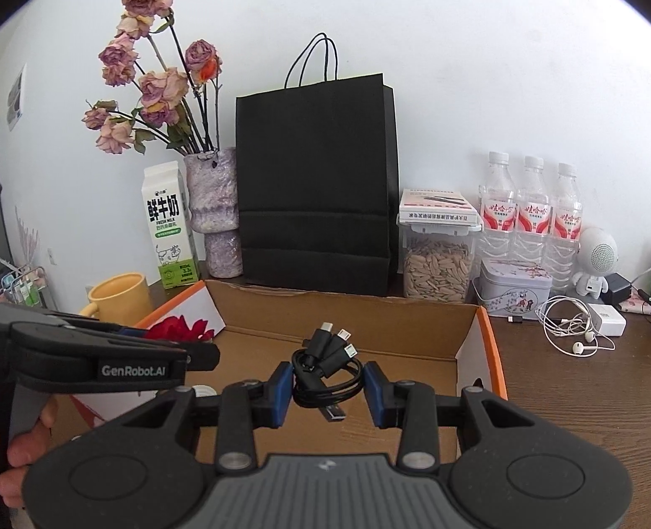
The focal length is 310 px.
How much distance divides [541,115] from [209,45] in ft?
1.722

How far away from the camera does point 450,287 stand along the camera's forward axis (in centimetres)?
41.6

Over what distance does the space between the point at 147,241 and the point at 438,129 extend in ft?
2.519

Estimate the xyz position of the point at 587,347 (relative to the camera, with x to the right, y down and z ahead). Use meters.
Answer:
(0.329, 0.093, 0.277)

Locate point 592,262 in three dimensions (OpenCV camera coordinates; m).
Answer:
(0.429, -0.017, 0.366)

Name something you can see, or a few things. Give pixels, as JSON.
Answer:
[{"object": "coiled black multi-plug cable", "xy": [328, 370]}]

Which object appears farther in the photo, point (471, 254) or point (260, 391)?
point (471, 254)

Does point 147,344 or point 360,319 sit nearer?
point 147,344

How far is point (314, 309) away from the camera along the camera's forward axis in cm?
33.5

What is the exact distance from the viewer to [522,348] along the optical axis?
12.32 inches

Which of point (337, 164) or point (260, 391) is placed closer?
point (260, 391)

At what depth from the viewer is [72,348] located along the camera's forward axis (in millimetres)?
85

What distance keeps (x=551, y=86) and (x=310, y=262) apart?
0.517 metres

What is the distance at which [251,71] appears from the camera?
0.521 m

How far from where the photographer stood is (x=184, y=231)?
1.709 ft

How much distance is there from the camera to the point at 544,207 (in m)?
0.388

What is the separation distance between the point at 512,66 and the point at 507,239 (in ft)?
0.987

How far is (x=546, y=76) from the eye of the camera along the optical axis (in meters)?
0.350
